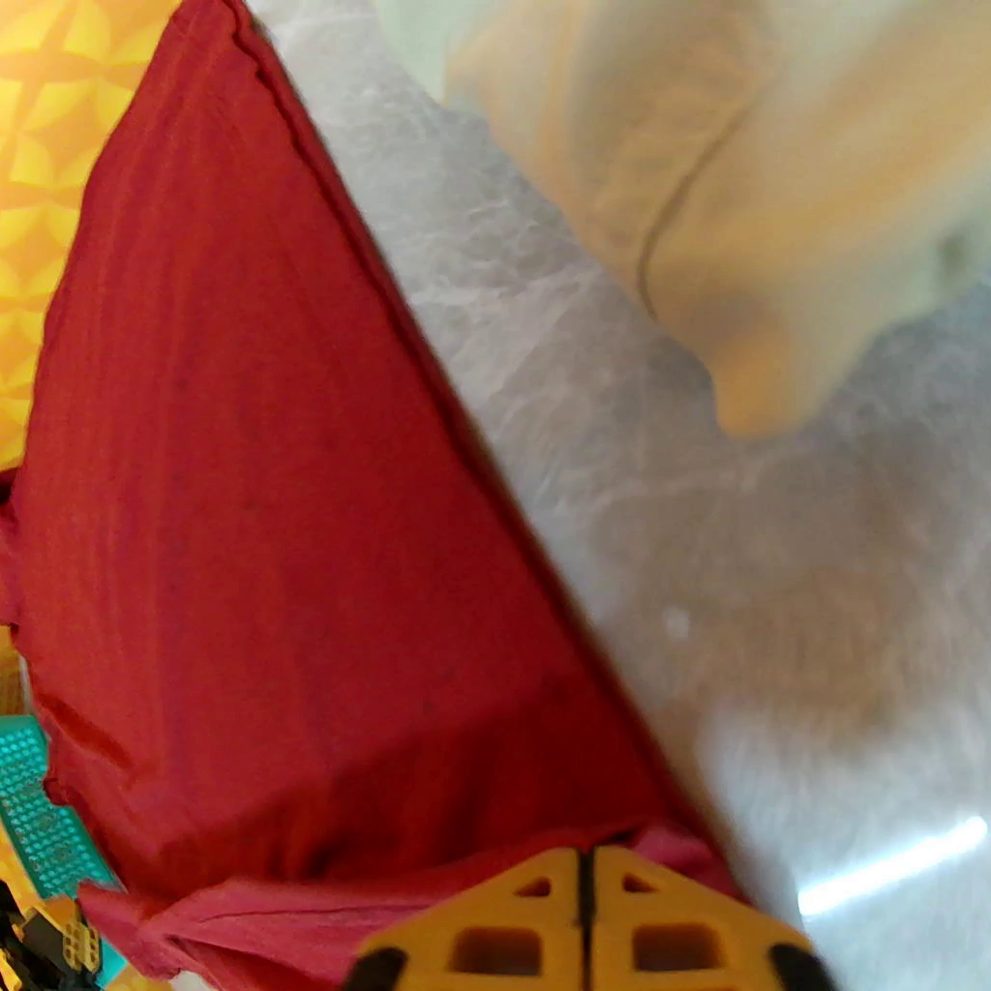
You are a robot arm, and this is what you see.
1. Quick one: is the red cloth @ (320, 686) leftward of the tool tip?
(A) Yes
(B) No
(A)
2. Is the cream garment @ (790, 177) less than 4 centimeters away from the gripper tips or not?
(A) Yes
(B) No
(B)
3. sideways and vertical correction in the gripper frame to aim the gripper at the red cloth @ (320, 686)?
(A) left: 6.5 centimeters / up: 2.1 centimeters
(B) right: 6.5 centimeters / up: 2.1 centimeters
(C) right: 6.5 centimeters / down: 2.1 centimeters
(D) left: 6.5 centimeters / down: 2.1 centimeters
(D)
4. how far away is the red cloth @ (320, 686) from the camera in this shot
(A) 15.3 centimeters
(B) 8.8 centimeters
(A)
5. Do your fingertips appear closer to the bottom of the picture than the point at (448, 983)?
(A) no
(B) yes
(A)
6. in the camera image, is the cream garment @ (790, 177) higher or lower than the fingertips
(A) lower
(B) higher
(B)
